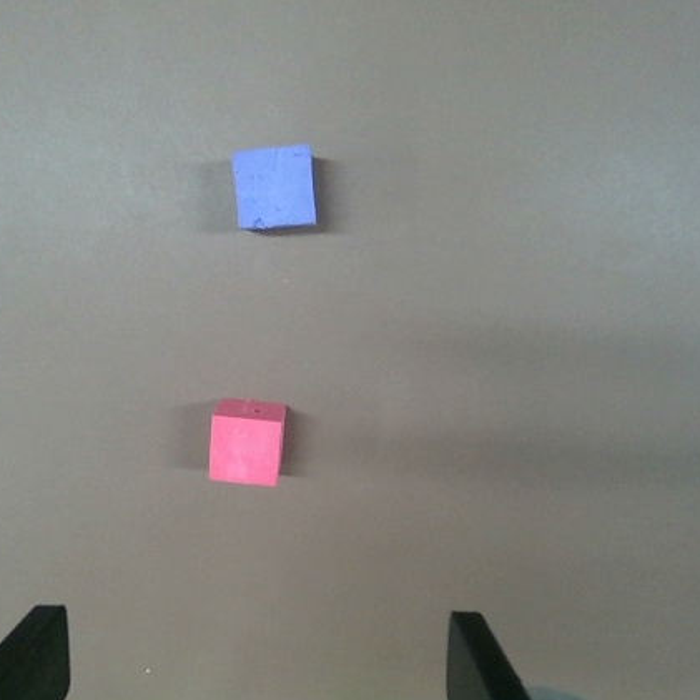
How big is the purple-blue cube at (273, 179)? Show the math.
Actual size ≈ 5.9 cm
Opposite edges: (271, 149), (278, 226)
Apparent size = sqrt((278 - 271)^2 + (226 - 149)^2) = 77 px
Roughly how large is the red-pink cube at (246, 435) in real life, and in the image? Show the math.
Actual size ≈ 7.6 cm
Opposite edges: (241, 483), (250, 400)
Apparent size = sqrt((250 - 241)^2 + (483 - 400)^2) = 83 px
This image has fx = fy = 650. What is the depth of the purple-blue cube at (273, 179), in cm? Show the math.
Distance from the camera = focal length * actual size / apparent size = 650 * 5.9 / 77 = 49.8 cm
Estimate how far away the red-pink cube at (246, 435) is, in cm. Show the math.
Distance from the camera = focal length * actual size / apparent size = 650 * 7.6 / 83 = 59.5 cm
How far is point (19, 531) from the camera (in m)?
0.649
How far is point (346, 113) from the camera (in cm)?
54.3
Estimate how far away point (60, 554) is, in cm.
65.3
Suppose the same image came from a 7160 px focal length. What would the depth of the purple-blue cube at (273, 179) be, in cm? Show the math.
Distance from the camera = focal length * actual size / apparent size = 7160 * 5.9 / 77 = 548.6 cm
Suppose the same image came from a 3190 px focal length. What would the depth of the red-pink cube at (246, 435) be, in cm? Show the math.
Distance from the camera = focal length * actual size / apparent size = 3190 * 7.6 / 83 = 292.1 cm
